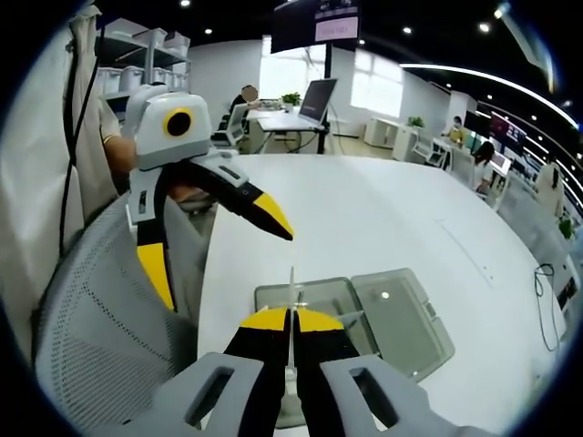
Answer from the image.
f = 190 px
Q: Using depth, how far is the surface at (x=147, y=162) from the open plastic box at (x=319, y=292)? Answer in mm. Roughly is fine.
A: 242 millimetres
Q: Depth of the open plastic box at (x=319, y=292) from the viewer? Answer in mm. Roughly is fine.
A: 236 millimetres
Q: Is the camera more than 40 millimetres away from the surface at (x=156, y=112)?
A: yep
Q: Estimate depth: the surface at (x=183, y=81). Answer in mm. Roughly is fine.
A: 2234 millimetres
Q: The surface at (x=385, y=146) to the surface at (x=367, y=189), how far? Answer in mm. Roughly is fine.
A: 4461 millimetres
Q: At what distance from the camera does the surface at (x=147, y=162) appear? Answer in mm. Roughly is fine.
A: 129 millimetres
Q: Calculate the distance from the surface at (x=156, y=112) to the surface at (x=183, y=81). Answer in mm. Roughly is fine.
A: 3603 millimetres
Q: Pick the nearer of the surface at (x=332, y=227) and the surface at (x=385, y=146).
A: the surface at (x=332, y=227)
